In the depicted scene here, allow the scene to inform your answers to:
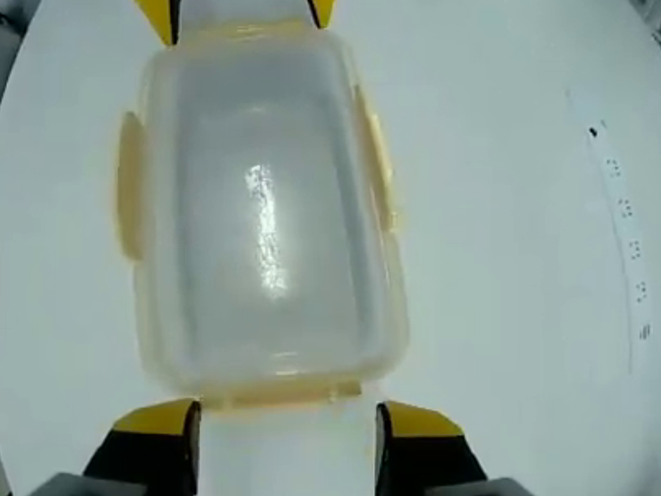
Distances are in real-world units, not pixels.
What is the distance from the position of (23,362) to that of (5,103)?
9.62 inches

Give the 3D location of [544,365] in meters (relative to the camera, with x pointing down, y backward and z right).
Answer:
(0.089, -0.215, 0.164)

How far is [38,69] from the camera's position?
207mm

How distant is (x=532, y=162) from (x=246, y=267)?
239 millimetres

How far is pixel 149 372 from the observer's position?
180 millimetres

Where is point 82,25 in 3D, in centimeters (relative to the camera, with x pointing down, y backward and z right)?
(-22.3, -22.1, -23.7)

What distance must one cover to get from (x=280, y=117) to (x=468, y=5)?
258mm

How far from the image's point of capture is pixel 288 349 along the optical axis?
195 mm

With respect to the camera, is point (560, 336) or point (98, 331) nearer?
point (98, 331)

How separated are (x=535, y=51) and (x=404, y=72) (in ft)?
0.612

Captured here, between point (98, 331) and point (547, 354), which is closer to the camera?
point (98, 331)

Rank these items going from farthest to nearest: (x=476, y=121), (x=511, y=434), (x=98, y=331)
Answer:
1. (x=476, y=121)
2. (x=511, y=434)
3. (x=98, y=331)

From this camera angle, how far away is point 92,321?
0.589 ft

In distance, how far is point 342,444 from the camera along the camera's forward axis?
0.616 ft

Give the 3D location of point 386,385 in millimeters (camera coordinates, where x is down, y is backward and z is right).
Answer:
(84, -198, 36)

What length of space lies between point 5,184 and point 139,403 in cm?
21.0

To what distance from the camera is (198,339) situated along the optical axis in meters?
0.188

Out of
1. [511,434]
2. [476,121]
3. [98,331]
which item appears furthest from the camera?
[476,121]

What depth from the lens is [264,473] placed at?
0.582 feet

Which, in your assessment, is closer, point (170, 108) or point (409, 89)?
point (170, 108)

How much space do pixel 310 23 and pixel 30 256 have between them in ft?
0.946

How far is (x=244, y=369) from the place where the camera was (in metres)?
0.189

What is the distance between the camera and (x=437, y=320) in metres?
0.210
